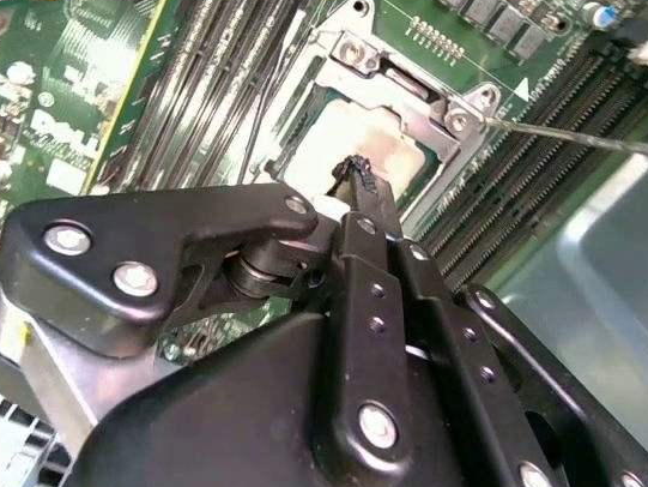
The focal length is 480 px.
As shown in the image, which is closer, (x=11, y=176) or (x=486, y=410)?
(x=486, y=410)

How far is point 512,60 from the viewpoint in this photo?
0.167 m

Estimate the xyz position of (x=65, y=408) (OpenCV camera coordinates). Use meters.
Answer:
(-0.038, 0.024, 0.070)

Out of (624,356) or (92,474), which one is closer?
(92,474)

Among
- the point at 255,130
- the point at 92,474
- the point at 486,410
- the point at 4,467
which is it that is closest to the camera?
the point at 92,474

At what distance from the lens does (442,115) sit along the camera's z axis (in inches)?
6.86

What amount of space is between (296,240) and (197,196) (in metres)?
0.026

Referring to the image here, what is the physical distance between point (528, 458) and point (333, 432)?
0.032 m

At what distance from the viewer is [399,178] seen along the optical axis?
0.183 metres

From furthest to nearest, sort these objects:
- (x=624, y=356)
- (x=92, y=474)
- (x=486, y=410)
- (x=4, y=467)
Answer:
(x=4, y=467) > (x=624, y=356) > (x=486, y=410) > (x=92, y=474)

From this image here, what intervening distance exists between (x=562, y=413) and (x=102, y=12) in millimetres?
181

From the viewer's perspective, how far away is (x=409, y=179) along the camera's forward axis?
18.4 cm

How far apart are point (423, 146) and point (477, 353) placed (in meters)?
0.103

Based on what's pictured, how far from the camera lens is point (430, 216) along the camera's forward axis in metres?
0.198

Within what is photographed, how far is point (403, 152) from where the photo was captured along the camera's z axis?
17.8cm

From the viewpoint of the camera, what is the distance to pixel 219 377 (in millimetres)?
71

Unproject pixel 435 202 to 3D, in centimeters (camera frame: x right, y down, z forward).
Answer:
(4.6, -1.7, 19.4)

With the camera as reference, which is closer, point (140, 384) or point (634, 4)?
point (140, 384)

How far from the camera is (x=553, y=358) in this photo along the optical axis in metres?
0.113

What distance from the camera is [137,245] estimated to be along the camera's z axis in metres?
0.081

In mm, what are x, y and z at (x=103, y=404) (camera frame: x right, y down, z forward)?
(-31, 23, 68)

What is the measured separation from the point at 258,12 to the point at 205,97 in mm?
36
